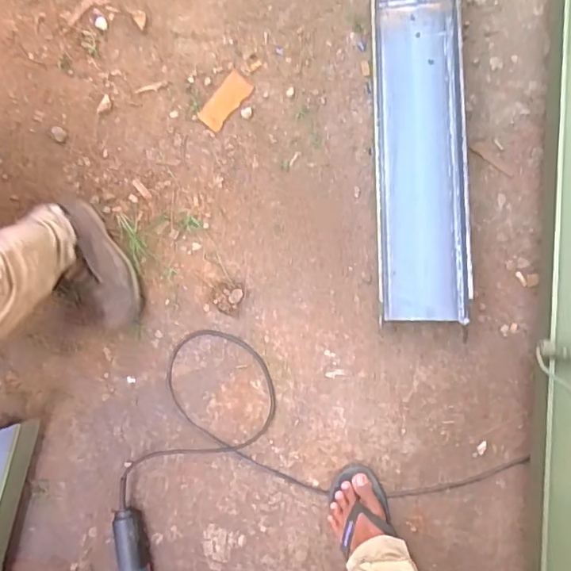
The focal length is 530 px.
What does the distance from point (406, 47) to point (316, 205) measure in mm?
324

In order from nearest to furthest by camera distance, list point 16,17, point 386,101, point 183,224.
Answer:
point 386,101
point 183,224
point 16,17

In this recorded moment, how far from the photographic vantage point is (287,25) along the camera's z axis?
110.6 cm

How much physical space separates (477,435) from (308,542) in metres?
0.383

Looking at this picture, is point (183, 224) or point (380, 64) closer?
point (380, 64)

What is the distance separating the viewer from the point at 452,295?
2.938ft

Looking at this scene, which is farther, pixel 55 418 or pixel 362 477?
pixel 55 418

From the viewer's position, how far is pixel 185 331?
108.0cm

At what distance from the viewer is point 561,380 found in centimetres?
83.3

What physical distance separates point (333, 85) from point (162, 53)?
37.8cm

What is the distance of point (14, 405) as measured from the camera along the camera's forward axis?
1.133m

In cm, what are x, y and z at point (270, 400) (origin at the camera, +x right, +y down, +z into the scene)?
(-3.0, 22.4, 104.2)

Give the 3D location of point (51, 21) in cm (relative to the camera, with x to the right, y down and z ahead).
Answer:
(-52.3, -59.2, 119.3)

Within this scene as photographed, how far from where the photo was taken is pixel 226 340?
106.1 cm

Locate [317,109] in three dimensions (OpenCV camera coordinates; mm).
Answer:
(66, -360, 1086)

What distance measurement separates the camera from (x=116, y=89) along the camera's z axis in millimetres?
1155

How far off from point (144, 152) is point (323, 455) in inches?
28.26

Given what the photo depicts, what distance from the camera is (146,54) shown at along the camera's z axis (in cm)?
115.4

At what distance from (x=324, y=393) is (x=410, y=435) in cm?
18.0

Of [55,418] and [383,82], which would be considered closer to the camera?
[383,82]

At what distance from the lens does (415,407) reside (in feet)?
3.331

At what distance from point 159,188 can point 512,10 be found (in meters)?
0.788

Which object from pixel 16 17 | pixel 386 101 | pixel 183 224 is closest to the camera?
pixel 386 101
